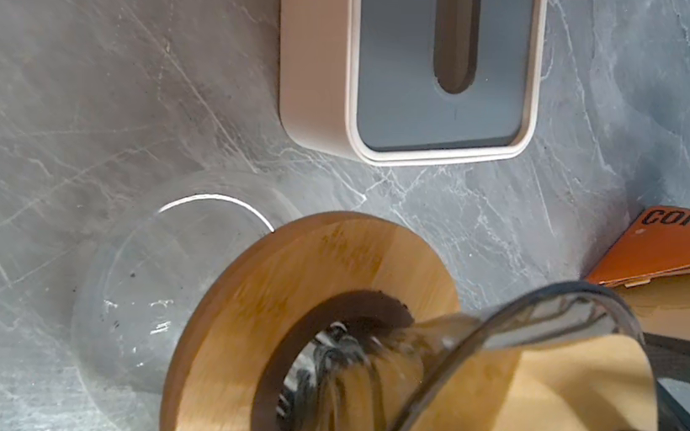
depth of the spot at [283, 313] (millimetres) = 155
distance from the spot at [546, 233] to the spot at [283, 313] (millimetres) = 316
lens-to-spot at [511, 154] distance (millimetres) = 291
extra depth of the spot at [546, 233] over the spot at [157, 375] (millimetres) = 153
